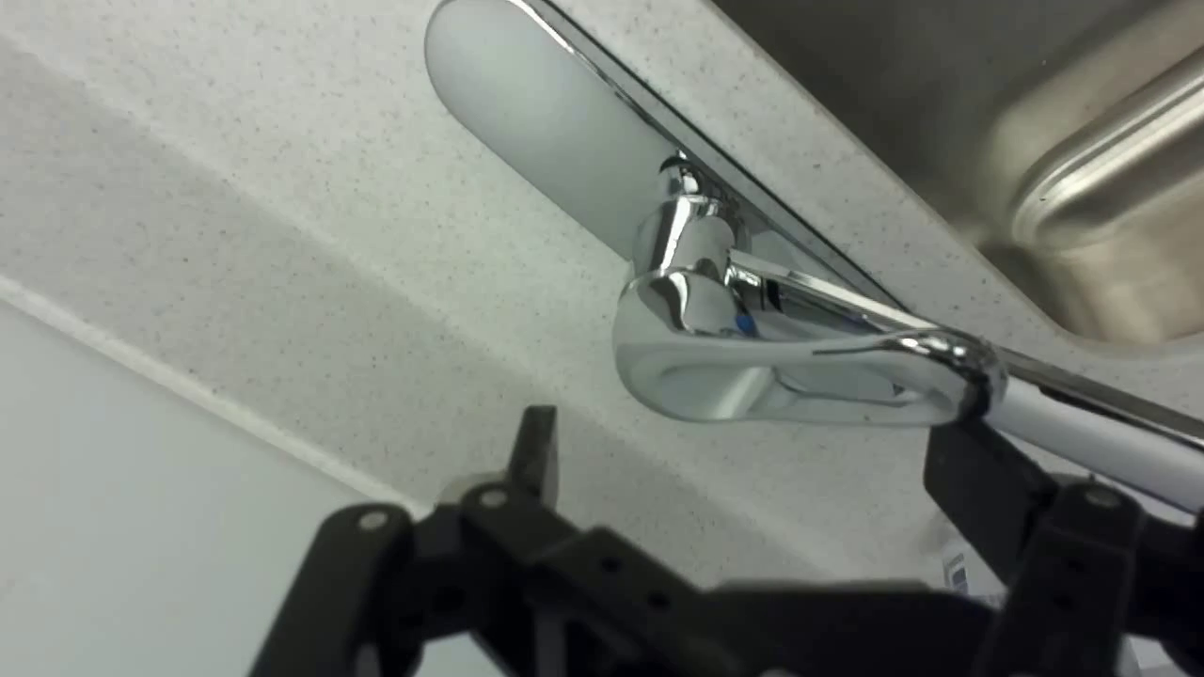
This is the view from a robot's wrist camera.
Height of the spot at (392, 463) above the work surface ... 9 cm.
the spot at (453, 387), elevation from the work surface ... 4 cm.
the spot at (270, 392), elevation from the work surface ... 9 cm.
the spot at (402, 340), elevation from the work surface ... 3 cm.
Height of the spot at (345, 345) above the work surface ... 5 cm.
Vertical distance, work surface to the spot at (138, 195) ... 4 cm.
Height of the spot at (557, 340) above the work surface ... 0 cm.
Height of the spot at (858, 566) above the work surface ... 0 cm.
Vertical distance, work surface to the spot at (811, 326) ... 7 cm.
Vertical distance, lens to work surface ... 25 cm.
